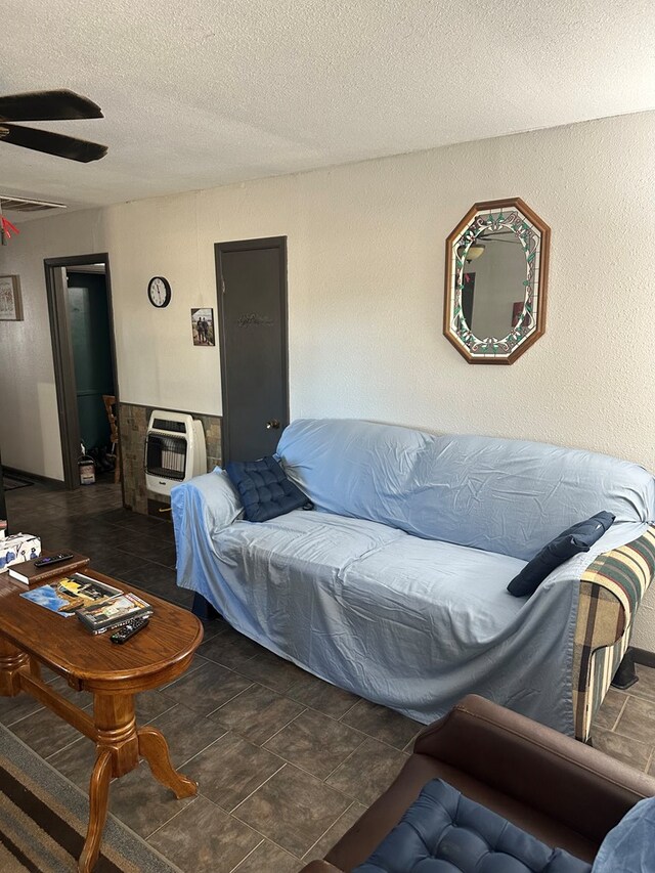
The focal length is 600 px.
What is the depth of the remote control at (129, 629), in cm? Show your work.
Edges: (112, 642), (148, 616)
Real span across the line of sight ≈ 14.2 cm
Span in pixels = √((148 − 112)² + (642 − 616)²) = 44 px
Depth = focal length × real span ÷ span in pixels = 600 × 14.2 ÷ 44 = 193.6 cm
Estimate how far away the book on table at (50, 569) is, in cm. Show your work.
Edges: (10, 578), (86, 557)
Real span across the line of sight ≈ 31.2 cm
Span in pixels = √((86 − 10)² + (578 − 557)²) = 79 px
Depth = focal length × real span ÷ span in pixels = 600 × 31.2 ÷ 79 = 237.0 cm
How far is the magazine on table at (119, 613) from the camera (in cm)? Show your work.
Edges: (82, 623), (145, 601)
Real span across the line of sight ≈ 22.6 cm
Span in pixels = √((145 − 82)² + (623 − 601)²) = 67 px
Depth = focal length × real span ÷ span in pixels = 600 × 22.6 ÷ 67 = 202.4 cm
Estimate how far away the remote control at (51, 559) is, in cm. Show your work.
Edges: (33, 564), (73, 556)
Real span across the line of sight ≈ 16.6 cm
Span in pixels = √((73 − 33)² + (564 − 556)²) = 41 px
Depth = focal length × real span ÷ span in pixels = 600 × 16.6 ÷ 41 = 242.9 cm
